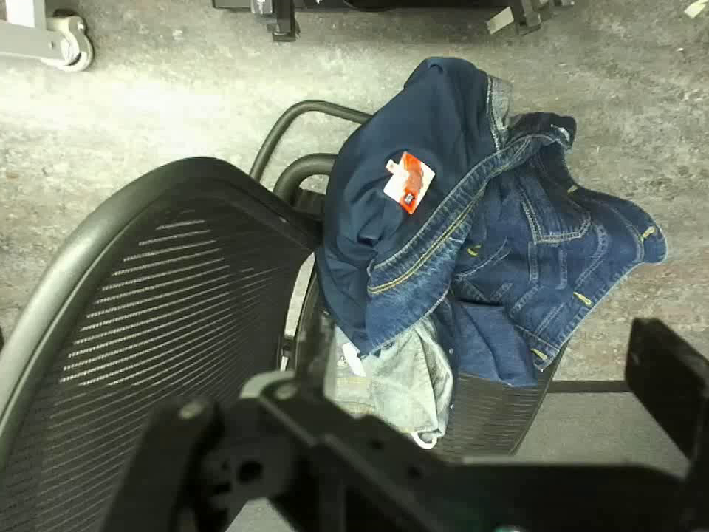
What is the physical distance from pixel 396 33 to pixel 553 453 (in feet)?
3.607

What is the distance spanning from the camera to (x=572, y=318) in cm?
81.5

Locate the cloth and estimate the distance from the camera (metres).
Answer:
[410, 213], 0.510 metres

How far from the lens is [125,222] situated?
0.332m

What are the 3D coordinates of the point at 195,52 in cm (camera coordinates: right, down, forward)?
(-35.3, -47.6, 122.1)

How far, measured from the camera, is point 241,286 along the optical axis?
0.541m

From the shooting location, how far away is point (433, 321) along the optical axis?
766mm

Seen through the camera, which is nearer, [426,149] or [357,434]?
[357,434]

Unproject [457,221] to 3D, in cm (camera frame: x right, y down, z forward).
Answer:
(9.9, -4.3, 51.7)

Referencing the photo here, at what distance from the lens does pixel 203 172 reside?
0.380 m

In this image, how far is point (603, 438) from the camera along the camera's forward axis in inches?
54.02

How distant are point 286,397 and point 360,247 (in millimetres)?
431

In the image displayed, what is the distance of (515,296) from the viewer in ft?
2.583

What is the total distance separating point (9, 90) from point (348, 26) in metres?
0.784

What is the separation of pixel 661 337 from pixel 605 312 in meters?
1.263

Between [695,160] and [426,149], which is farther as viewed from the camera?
[695,160]

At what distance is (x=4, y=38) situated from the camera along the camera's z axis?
3.202ft

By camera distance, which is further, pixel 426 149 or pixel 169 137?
pixel 169 137
